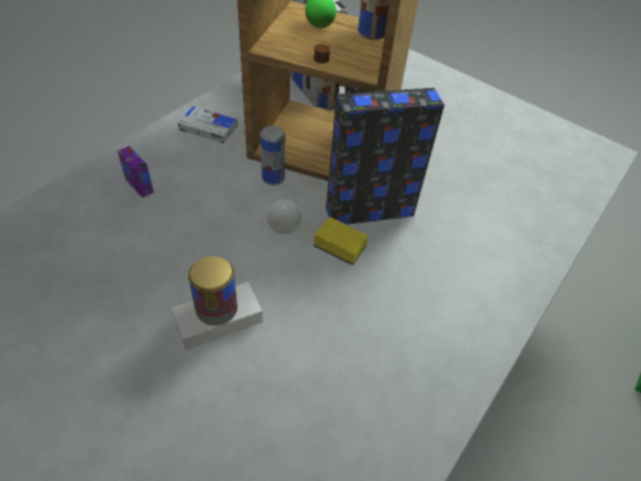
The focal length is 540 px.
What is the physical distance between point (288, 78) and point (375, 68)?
0.354 metres

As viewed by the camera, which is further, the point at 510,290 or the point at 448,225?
the point at 448,225

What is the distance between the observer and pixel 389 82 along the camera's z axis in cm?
107.8

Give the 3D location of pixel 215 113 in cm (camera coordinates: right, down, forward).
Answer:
(-26.1, -31.6, 137.6)

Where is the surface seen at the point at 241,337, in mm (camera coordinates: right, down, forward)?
(-144, 177, 989)

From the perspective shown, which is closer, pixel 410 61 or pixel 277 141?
pixel 277 141

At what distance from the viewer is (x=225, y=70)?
2709 mm

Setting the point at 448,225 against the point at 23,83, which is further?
the point at 23,83

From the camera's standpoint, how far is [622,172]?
1365 millimetres

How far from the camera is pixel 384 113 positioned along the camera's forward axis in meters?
0.977

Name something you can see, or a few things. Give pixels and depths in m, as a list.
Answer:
- sponge (340, 241): 1.104 m
- can (272, 155): 1.182 m
- ball (321, 10): 1.124 m
- box (206, 332): 0.954 m

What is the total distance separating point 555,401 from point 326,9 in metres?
1.317

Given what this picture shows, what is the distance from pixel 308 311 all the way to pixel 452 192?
0.481 m

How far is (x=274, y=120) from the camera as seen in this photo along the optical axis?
1.368m

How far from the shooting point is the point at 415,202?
3.875 ft

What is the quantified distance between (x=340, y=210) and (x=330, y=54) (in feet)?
1.045

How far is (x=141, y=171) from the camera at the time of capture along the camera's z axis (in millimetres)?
1155

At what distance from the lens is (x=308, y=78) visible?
1.436 metres
